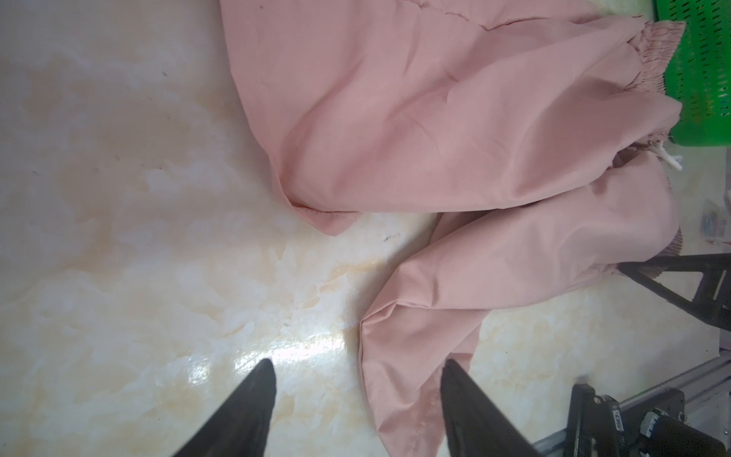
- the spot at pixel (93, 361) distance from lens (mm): 158
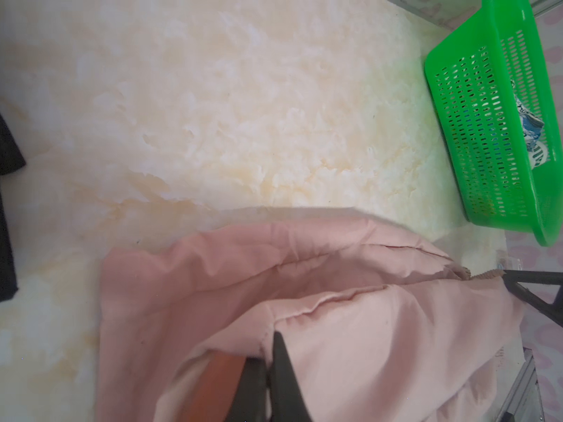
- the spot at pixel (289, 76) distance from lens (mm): 244
